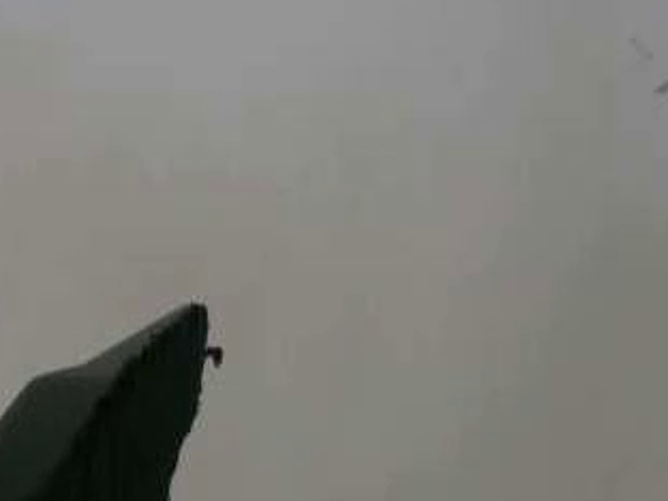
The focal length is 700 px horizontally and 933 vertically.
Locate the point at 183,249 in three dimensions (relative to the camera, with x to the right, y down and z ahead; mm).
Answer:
(-79, 1, 385)

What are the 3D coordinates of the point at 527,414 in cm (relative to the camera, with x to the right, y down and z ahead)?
(10.7, 6.7, 36.5)

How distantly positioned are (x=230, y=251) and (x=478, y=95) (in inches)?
5.69

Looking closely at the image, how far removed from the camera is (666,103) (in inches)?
13.44

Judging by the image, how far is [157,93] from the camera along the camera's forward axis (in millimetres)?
378

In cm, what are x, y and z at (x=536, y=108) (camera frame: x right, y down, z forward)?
(10.5, -5.4, 35.1)

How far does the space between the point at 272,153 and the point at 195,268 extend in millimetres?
64

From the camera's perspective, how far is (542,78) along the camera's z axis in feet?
1.146

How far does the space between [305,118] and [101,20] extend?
0.363 feet

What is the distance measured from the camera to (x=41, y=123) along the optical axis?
38.8cm

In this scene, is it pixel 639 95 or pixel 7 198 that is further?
pixel 7 198

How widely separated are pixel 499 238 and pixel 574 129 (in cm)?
5.6

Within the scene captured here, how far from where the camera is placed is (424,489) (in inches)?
14.85

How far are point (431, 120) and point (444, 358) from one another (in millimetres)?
94

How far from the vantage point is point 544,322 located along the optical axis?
0.359 meters

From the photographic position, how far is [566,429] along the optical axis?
36.2 cm

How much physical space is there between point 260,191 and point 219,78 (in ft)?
0.156

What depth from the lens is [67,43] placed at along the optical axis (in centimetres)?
38.2

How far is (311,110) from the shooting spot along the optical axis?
0.367m
